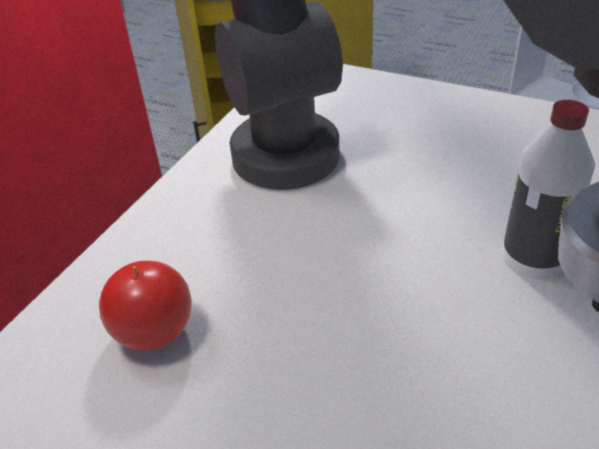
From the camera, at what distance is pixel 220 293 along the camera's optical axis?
2.160ft

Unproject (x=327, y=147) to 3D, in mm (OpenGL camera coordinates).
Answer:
(34, 93, -784)

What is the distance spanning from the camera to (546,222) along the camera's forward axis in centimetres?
60.1

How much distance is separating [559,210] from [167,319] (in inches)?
14.49

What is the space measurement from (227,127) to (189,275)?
28.6 cm

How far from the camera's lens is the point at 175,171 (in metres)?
0.823

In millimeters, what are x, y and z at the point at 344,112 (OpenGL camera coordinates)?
(63, 159, -910)

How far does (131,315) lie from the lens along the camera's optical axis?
1.837ft

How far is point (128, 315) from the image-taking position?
560 mm

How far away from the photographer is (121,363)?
599 millimetres

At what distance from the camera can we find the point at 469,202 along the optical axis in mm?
746

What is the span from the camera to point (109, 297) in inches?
22.44

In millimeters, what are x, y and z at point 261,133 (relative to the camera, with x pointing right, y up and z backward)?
(-46, 108, -770)

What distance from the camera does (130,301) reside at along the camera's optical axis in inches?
22.10

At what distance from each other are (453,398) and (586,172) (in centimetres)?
23.2

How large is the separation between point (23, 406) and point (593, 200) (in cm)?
49.3

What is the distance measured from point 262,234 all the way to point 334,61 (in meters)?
0.207
